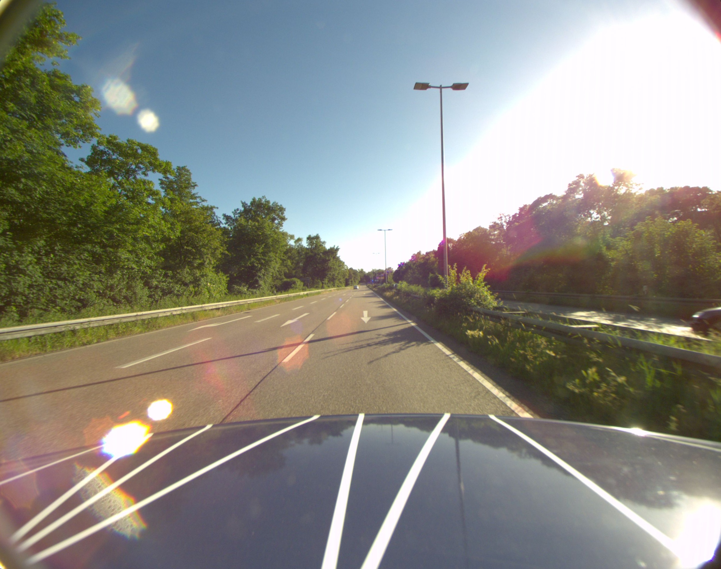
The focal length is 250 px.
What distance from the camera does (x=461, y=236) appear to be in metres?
48.5

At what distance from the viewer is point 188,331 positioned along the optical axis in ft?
35.4

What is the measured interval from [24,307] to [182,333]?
5.44 metres

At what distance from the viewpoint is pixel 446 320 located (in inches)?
348

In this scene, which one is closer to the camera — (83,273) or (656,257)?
(83,273)

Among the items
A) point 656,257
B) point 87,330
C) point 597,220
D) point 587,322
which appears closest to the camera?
point 87,330

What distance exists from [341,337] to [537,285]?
24.0 meters

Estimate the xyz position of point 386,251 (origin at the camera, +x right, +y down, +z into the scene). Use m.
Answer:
(3.94, -5.70, 40.56)

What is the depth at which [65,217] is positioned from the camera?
10.6 m

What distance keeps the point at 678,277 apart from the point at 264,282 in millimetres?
34845

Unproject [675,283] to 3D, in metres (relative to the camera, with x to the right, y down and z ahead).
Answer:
(18.12, -0.23, 14.65)

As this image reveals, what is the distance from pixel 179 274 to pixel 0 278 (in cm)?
917

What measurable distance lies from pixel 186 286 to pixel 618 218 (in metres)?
61.7

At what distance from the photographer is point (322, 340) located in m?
7.78

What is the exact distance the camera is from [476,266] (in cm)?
4305

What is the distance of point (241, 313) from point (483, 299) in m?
15.2

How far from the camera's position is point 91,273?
496 inches

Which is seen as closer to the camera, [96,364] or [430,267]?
[96,364]

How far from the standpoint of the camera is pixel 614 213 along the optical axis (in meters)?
38.7

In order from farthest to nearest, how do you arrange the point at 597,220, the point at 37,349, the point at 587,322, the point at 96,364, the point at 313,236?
1. the point at 313,236
2. the point at 597,220
3. the point at 587,322
4. the point at 37,349
5. the point at 96,364

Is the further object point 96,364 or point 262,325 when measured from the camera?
point 262,325

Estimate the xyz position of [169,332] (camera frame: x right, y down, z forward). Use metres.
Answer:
(-8.04, 1.90, 10.56)

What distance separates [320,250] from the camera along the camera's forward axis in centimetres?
6224
